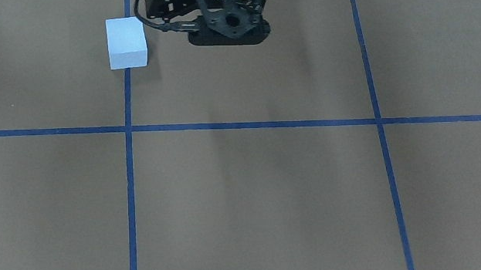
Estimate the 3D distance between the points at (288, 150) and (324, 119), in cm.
7.9
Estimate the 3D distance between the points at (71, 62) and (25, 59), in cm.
7.6
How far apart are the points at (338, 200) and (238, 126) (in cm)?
18.6
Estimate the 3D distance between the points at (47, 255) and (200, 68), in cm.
36.9
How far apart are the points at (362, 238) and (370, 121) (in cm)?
18.5
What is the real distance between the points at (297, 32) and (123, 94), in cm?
32.0
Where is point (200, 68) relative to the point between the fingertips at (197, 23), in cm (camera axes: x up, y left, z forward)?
-6.3, -1.4, 14.7
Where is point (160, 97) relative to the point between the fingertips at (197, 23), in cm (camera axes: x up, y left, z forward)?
-11.0, 5.1, 12.0
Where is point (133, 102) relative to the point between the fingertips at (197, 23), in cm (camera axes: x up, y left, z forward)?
-11.8, 9.4, 11.6
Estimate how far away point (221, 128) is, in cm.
84.2
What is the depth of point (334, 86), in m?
0.883
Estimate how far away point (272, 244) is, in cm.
77.5
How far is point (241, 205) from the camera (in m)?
0.791
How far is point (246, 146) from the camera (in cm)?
83.3
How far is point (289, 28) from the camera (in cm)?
92.1
